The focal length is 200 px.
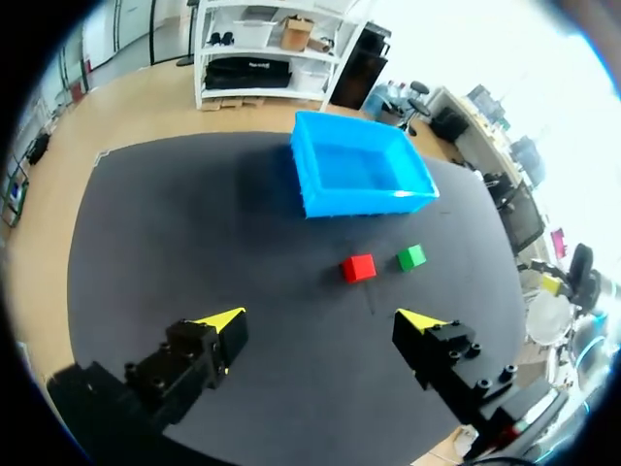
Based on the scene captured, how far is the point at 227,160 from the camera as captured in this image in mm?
290

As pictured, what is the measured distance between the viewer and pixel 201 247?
22.9 centimetres

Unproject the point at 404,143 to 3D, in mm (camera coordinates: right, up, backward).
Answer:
(169, 188, -353)

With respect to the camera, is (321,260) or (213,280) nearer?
(213,280)

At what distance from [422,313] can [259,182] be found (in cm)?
33.0

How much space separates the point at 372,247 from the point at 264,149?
9.54 inches

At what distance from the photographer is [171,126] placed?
107.7 cm

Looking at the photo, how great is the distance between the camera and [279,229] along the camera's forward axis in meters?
0.27

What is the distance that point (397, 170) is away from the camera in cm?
38.4

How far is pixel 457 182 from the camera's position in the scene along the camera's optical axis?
1.638ft

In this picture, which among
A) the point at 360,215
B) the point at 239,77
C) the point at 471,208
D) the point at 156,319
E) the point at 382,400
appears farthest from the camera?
the point at 239,77

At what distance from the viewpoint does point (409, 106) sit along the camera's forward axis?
1.78 m

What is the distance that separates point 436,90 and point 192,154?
2.79m

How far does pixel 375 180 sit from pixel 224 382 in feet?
1.30

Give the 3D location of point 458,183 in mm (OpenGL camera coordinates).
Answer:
(418, 161, -499)

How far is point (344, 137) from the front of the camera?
345mm

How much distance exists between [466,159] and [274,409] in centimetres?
325.9

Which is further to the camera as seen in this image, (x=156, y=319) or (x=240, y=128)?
(x=240, y=128)

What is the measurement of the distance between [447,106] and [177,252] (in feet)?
10.27

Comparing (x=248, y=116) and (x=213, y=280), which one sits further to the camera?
(x=248, y=116)

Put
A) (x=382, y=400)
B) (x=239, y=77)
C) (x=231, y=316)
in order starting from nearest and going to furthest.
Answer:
(x=231, y=316)
(x=382, y=400)
(x=239, y=77)

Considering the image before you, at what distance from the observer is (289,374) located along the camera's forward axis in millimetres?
202

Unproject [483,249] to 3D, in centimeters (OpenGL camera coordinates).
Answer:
(44.4, -3.1, -42.2)
